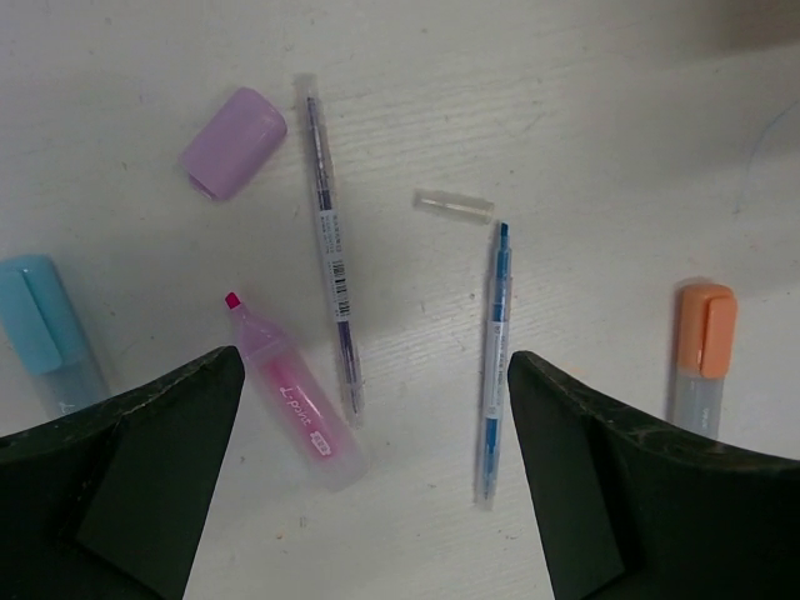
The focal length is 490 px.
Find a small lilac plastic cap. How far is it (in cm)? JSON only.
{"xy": [245, 131], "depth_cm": 18.5}
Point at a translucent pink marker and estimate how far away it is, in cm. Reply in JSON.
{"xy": [281, 378], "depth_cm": 21.1}
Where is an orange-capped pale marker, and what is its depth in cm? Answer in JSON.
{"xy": [709, 305], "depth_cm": 23.4}
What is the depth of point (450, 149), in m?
0.215
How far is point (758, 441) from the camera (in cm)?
27.6
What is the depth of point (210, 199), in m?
0.203
